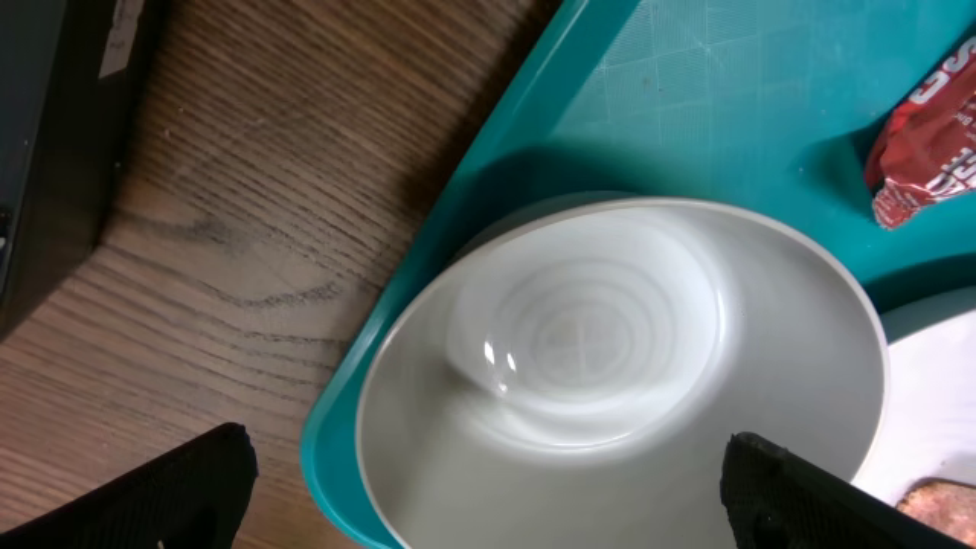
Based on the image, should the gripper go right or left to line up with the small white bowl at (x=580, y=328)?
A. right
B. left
A
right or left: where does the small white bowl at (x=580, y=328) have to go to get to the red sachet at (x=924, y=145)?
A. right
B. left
A
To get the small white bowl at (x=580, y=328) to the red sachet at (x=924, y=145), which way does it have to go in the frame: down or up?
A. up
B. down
A
